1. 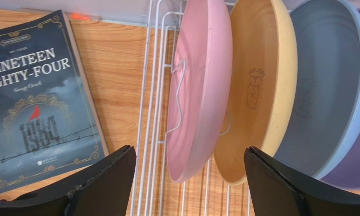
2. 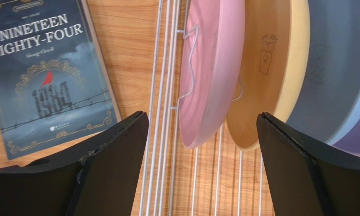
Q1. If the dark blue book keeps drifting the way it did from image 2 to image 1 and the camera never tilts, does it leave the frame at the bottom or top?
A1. Bottom

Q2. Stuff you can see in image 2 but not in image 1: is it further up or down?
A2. Down

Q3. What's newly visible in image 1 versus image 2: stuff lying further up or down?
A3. Up

